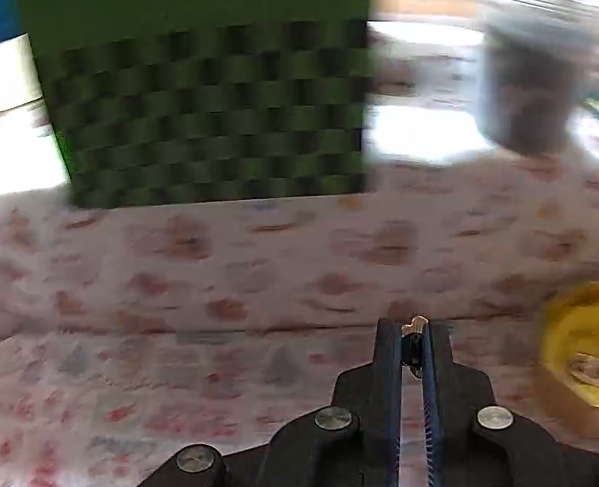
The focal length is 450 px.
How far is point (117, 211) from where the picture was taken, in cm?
Approximately 25.7 cm.
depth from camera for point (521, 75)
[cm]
Approximately 21.7 cm.
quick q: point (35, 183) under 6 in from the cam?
No.
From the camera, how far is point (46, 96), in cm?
Approximately 18.1 cm.
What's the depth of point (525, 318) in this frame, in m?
Approximately 0.320 m.
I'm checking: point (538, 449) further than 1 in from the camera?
Yes.
